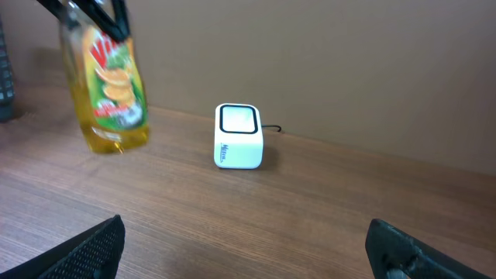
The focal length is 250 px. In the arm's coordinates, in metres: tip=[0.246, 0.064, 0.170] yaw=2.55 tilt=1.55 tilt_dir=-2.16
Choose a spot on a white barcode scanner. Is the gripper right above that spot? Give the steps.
White barcode scanner: at (238, 148)
Where the gripper would land: below the picture
Offset right in the picture ≈ -0.004 m
Offset up in the picture ≈ 0.330 m
Picture right, in the arm's axes = (cos(yaw), sin(yaw)) = (cos(2.55), sin(2.55)) = (-0.830, 0.558)
Picture up, in the arm's axes = (-sin(yaw), cos(yaw)) = (-0.558, -0.830)
Move = offset right × picture right + offset up × picture up = -0.004 × (-0.830, 0.558) + 0.330 × (-0.558, -0.830) = (-0.181, -0.276) m
Goal = tip + move = (0.246, 0.064) + (-0.181, -0.276) = (0.065, -0.212) m
Length of the move = √((-0.181)² + (-0.276)²) = 0.330 m
Lined up (within 0.02 m)? 0.330 ≥ 0.02, so no
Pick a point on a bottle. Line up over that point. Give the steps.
Bottle: at (105, 84)
Where the gripper would land: below the picture
Offset right in the picture ≈ -0.118 m
Offset up in the picture ≈ 0.132 m
Picture right, in the arm's axes = (cos(yaw), sin(yaw)) = (cos(2.55), sin(2.55)) = (-0.830, 0.558)
Picture up, in the arm's axes = (-sin(yaw), cos(yaw)) = (-0.558, -0.830)
Move = offset right × picture right + offset up × picture up = -0.118 × (-0.830, 0.558) + 0.132 × (-0.558, -0.830) = (0.024, -0.175) m
Goal = tip + move = (0.246, 0.064) + (0.024, -0.175) = (0.270, -0.111) m
Length of the move = √(0.024² + (-0.175)²) = 0.177 m
Lined up to begin with (within 0.02 m)? 0.177 ≥ 0.02, so no
